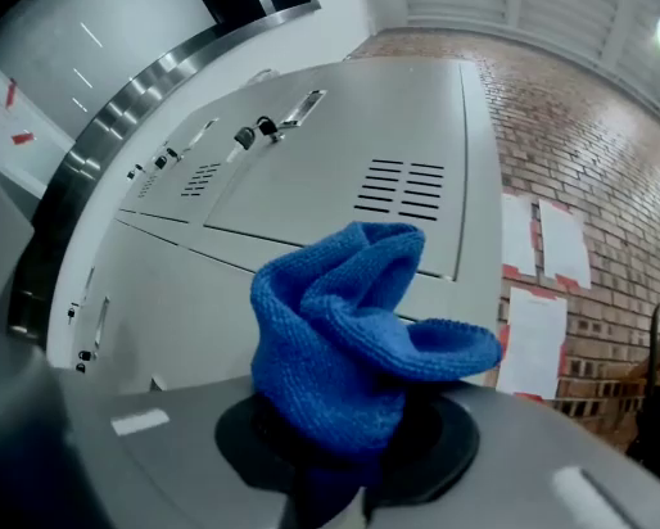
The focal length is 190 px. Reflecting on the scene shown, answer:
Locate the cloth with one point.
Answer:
(346, 347)

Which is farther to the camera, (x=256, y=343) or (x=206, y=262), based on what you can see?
(x=206, y=262)

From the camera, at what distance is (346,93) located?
235 mm

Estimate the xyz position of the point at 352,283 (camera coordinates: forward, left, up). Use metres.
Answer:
(0.075, -0.009, -0.007)

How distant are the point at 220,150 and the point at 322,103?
7.18 inches

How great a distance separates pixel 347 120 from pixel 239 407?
0.273m

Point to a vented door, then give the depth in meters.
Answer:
[365, 193], 0.152 meters

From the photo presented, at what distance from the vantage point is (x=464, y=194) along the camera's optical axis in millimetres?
124

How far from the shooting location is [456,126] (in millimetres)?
150

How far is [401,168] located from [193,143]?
0.473 meters

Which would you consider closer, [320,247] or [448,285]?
[320,247]

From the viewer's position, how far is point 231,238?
18.3 cm

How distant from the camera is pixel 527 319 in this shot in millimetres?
370

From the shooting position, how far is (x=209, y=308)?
0.526ft

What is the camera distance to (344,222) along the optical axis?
147 mm

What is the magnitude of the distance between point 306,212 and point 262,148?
0.487 feet

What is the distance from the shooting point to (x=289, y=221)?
0.166 meters

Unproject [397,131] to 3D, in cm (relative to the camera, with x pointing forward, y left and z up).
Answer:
(17.0, -6.7, 13.9)

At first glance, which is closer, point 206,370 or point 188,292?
point 206,370
